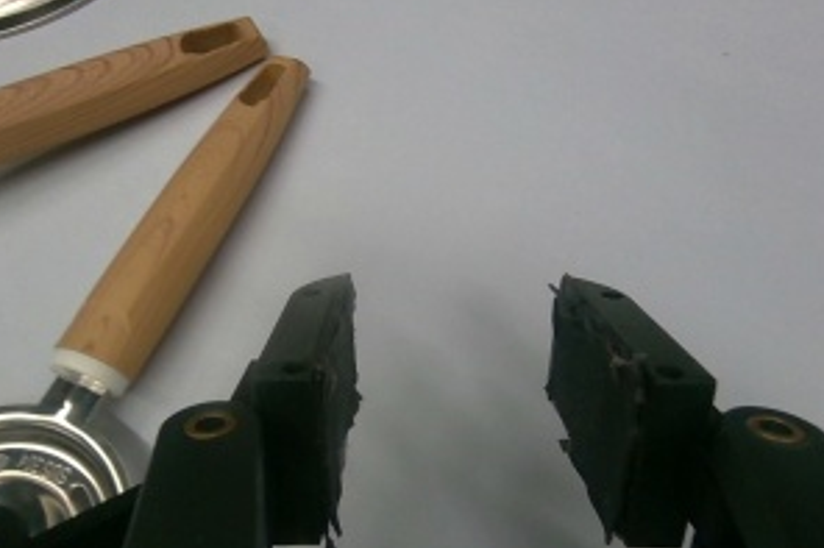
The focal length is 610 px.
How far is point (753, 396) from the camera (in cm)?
14.7
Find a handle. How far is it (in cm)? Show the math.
Location: (126, 312)
Endpoints: (157, 204), (218, 243)
Span in pixels = √((218 − 157)² + (243 − 204)²) = 72 px
Physical span ≈ 1.9 cm
Depth = focal length × physical span ÷ span in pixels = 610 × 1.9 ÷ 72 = 16.1 cm
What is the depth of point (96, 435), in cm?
14.2
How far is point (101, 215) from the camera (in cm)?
18.7
